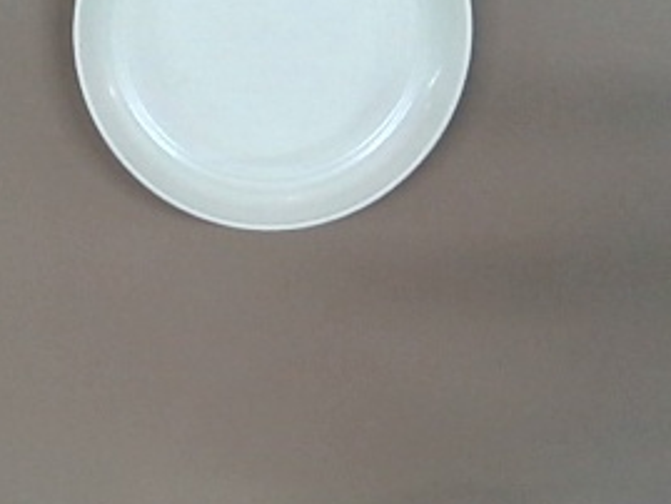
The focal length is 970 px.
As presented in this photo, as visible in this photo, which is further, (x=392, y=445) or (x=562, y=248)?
(x=392, y=445)

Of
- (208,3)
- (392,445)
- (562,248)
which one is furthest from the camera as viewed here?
(392,445)

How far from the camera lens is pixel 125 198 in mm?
523

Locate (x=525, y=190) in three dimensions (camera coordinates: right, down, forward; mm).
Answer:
(103, -34, 545)

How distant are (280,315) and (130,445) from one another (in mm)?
124

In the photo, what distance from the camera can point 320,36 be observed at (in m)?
0.498

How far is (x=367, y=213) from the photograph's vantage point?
54.0 centimetres

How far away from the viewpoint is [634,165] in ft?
1.794

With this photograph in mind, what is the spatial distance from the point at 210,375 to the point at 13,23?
0.229 meters

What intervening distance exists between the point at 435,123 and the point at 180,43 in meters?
0.137

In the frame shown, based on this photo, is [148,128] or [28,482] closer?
[148,128]

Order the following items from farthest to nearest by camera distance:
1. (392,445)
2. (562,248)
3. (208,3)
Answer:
(392,445), (562,248), (208,3)

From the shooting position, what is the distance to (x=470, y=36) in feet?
1.595

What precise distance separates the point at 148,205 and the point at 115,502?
0.646 ft

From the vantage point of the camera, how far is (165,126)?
1.652ft

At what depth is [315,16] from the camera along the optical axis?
494mm

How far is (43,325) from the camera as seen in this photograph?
1.789ft

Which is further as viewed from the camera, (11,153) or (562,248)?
(562,248)

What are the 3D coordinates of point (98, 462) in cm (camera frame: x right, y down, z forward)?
(-14.5, 12.9, 58.2)

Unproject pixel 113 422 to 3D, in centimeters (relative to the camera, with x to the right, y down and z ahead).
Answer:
(-13.4, 10.3, 57.3)

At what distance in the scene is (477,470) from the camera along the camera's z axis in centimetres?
61.1

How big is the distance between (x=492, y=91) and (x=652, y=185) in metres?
0.108

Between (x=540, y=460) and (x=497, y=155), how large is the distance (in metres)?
0.199
